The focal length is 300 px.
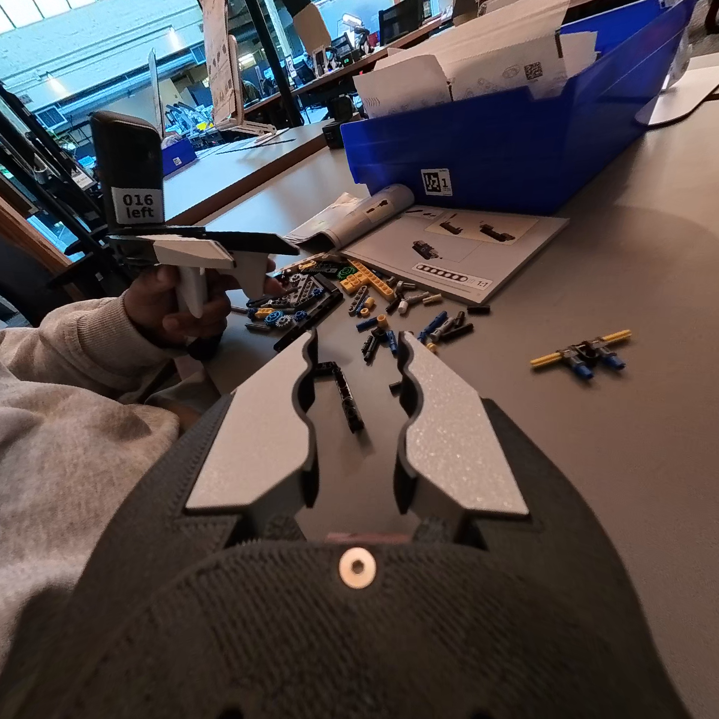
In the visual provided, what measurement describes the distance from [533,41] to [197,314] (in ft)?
0.99

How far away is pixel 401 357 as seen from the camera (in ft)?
0.42

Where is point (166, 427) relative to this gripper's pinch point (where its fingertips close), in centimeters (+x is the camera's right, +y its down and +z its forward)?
(-15.7, 7.0, 9.2)

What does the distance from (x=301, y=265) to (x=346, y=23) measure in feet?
19.26

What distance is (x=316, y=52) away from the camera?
2.28m

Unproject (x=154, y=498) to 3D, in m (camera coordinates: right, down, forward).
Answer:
(-0.043, 0.030, 0.064)

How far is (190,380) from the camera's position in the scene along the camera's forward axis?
1.023 feet

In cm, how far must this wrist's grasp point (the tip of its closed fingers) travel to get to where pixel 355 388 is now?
7.7

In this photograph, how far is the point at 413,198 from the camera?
0.38 m

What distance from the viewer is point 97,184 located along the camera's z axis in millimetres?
2113

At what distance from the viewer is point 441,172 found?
335 mm

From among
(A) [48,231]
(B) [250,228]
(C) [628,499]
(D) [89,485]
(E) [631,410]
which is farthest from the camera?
(A) [48,231]

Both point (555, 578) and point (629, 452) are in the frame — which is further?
point (629, 452)

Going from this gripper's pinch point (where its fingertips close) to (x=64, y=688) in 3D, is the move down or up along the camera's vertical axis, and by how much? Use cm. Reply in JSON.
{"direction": "down", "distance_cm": 5.9}

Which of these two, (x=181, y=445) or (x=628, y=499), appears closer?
(x=181, y=445)

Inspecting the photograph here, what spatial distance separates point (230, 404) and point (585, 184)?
0.38 m

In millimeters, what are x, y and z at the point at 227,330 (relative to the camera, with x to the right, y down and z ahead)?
(-149, -32, 341)

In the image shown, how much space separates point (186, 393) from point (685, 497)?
0.35 meters

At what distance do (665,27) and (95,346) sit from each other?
57.0 centimetres

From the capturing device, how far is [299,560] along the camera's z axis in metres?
0.05

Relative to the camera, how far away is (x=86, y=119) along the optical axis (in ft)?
13.90

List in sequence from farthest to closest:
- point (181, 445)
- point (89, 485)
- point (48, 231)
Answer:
point (48, 231)
point (89, 485)
point (181, 445)

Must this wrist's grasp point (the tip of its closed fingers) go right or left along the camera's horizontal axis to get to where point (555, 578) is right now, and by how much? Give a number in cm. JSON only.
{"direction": "right", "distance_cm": 3.4}

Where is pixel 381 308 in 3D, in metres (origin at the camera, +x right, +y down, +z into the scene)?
(0.020, -0.047, 0.275)

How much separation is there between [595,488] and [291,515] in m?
0.14

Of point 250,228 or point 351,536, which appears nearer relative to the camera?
point 351,536

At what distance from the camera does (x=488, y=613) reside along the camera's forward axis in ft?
0.15
